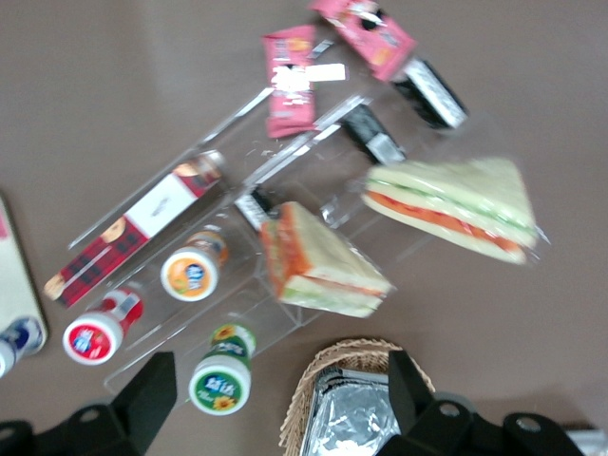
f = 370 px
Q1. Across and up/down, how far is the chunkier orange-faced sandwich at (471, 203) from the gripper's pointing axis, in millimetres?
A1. right: 144 / up: 54

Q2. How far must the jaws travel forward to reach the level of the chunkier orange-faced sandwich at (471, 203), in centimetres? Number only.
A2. 15.5

